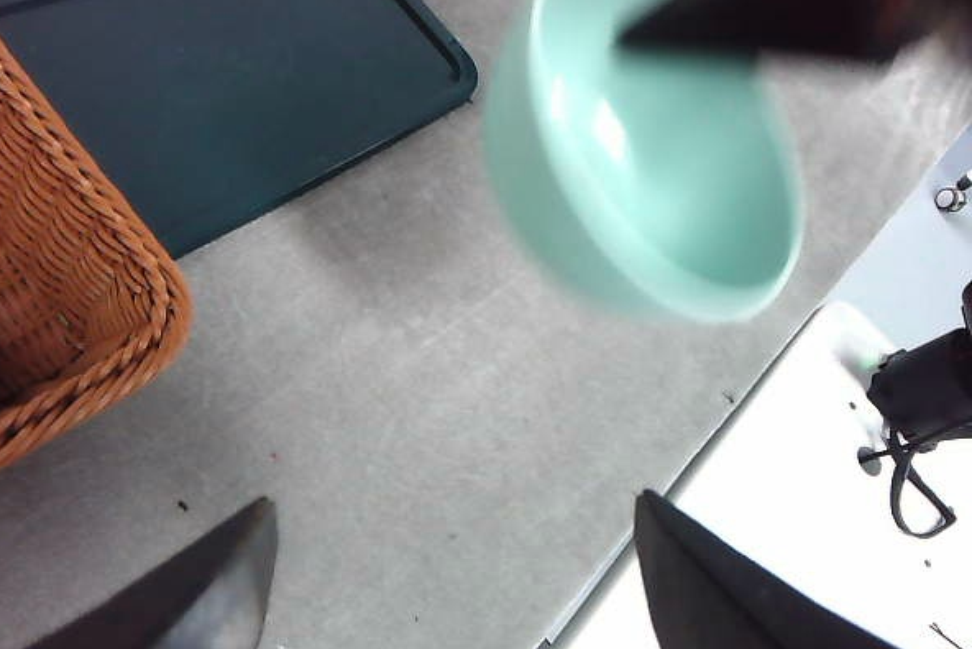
> Report the horizontal and vertical correction that brings the gripper in line with the plate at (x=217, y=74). Report lengths in cm. No need to be exact. Use signs: + is right and up.
[-13, 6]
> Under 10 centimetres from my fingertips to the basket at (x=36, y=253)? Reply YES or NO.
NO.
> Alignment to the bowl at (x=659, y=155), two components please: lateral and vertical. Report lengths in cm. No need to be exact. Use signs: + is right and up.
[8, 3]
